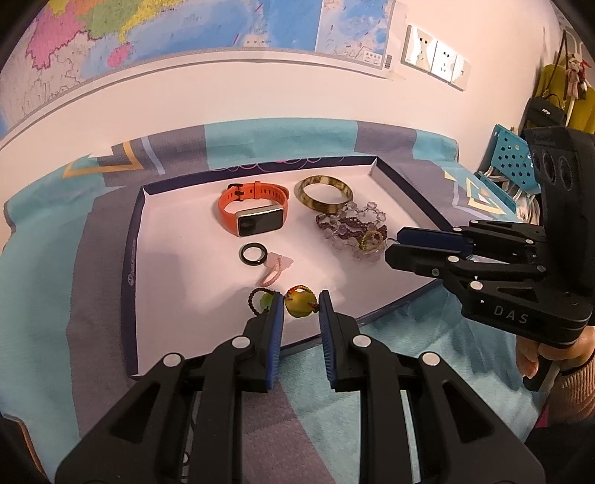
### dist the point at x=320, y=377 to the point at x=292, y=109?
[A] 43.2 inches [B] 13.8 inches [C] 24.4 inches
[B]

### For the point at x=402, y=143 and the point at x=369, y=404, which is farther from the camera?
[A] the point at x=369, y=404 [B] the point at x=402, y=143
[B]

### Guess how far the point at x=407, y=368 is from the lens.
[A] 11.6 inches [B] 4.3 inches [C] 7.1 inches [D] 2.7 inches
[D]

